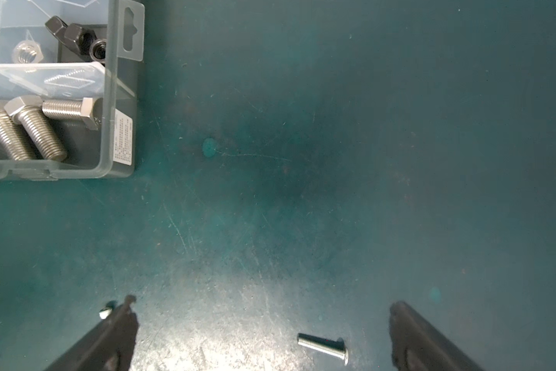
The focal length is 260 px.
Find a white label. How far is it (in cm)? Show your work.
Pixel: (123, 122)
Endpoints: (122, 163), (123, 113)
Size in pixels = sqrt((123 - 122)**2 + (163 - 113)**2) = 50 px
Physical size ~ 3.5 cm
Depth = focal length * physical size / size in pixels = 260 * 3.5 / 50 = 18.2 cm
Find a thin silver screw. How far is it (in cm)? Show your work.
Pixel: (313, 344)
Endpoints: (300, 335), (348, 357)
Size in pixels = sqrt((348 - 300)**2 + (357 - 335)**2) = 53 px
Physical size ~ 3.8 cm
Depth = focal length * physical size / size in pixels = 260 * 3.8 / 53 = 18.6 cm
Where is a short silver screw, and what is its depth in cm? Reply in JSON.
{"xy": [25, 106], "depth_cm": 19.9}
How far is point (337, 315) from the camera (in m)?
0.204
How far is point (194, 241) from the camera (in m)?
0.212
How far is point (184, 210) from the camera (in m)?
0.215
